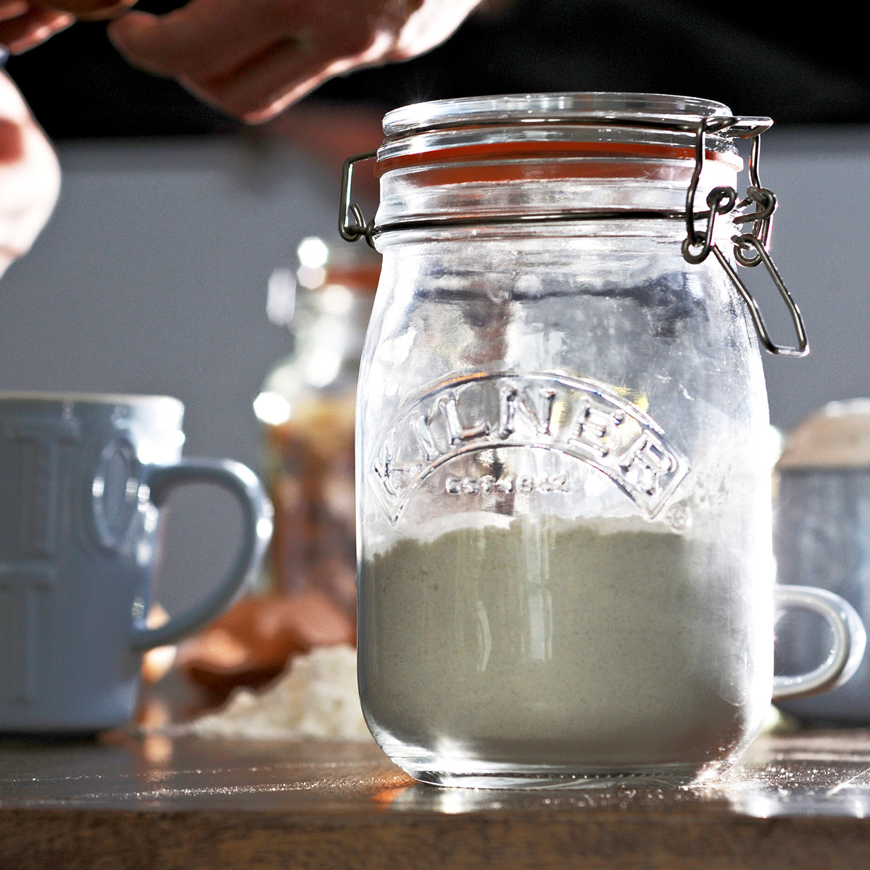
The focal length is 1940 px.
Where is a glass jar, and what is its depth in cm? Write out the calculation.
Location: (564, 444)
Edges: (564, 94), (564, 778)
Apparent size = 778 - 94 = 684 px
Physical size: about 17.1 cm
Depth = focal length * physical size / apparent size = 1940 * 17.1 / 684 = 48.5 cm
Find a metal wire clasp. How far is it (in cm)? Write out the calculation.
Location: (744, 241)
Edges: (699, 122), (784, 356)
Apparent size = sqrt((784 - 699)^2 + (356 - 122)^2) = 249 px
Physical size: about 6.4 cm
Depth = focal length * physical size / apparent size = 1940 * 6.4 / 249 = 49.9 cm
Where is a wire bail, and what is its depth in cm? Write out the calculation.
Location: (693, 238)
Edges: (342, 192), (770, 230)
Apparent size = sqrt((770 - 342)^2 + (230 - 192)^2) = 430 px
Physical size: about 11.1 cm
Depth = focal length * physical size / apparent size = 1940 * 11.1 / 430 = 50.1 cm
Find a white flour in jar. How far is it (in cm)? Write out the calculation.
Location: (558, 644)
Edges: (360, 631), (753, 662)
Apparent size = sqrt((753 - 360)^2 + (662 - 631)^2) = 394 px
Physical size: about 9.5 cm
Depth = focal length * physical size / apparent size = 1940 * 9.5 / 394 = 46.8 cm
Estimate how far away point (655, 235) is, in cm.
49.5
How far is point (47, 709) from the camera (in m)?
0.61
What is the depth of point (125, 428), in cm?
63.5
